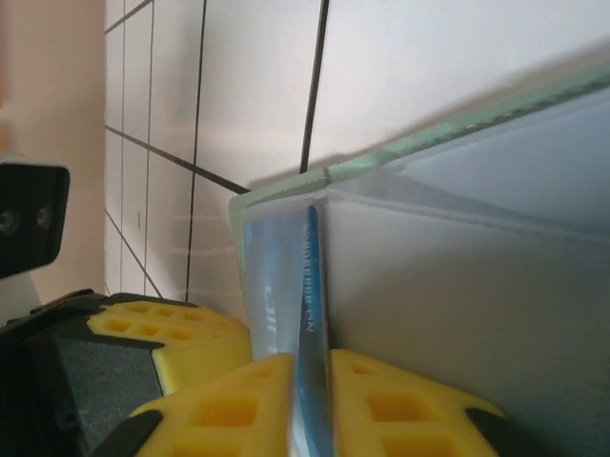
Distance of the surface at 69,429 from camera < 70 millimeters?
no

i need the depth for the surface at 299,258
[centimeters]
10.6 centimeters

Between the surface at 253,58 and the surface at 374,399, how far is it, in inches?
5.0 inches

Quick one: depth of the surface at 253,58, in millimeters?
145 millimeters

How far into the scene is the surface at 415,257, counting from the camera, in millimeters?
87 millimeters

